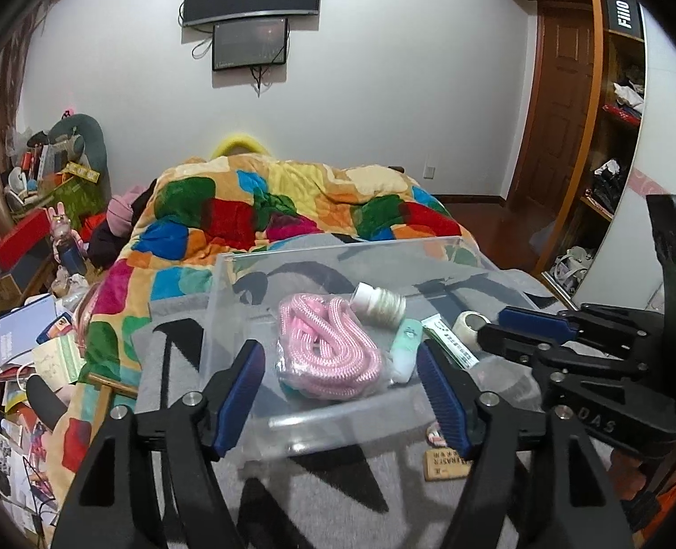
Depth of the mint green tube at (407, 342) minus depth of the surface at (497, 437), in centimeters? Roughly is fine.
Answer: Roughly 18 centimeters farther from the camera.
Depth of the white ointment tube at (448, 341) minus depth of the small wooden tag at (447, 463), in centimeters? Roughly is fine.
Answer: Roughly 9 centimeters farther from the camera.
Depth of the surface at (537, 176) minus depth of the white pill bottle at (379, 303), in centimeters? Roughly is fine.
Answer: Roughly 145 centimeters farther from the camera.
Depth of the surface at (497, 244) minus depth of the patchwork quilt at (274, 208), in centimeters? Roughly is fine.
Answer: Roughly 93 centimeters farther from the camera.
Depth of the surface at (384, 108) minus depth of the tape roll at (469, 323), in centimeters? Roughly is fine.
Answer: Roughly 126 centimeters farther from the camera.
